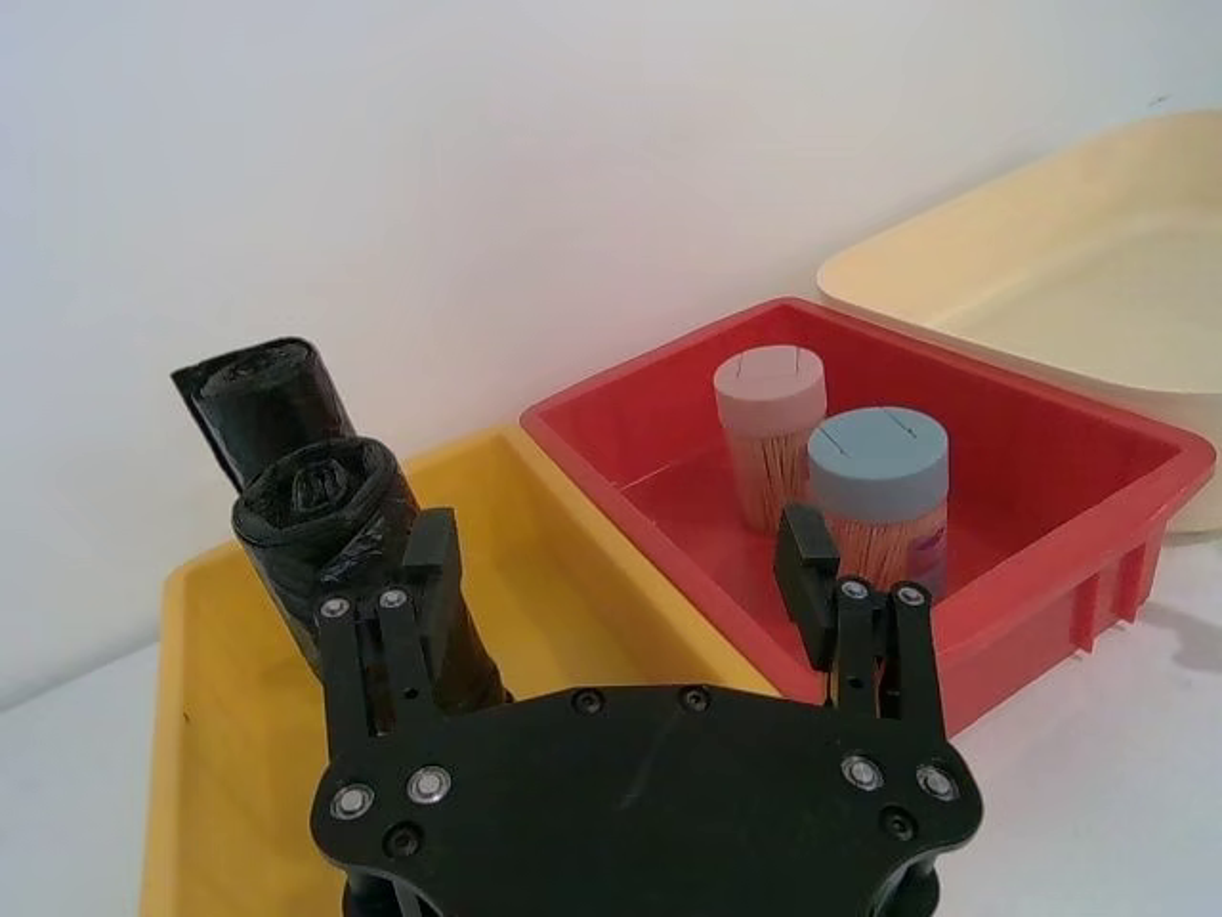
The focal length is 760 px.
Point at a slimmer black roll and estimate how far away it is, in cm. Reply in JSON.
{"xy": [260, 400], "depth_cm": 25.3}
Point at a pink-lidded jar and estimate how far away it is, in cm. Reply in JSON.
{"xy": [770, 390], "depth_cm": 33.3}
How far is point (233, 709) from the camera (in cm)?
32.4
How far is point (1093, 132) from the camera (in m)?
0.62
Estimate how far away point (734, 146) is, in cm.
47.9
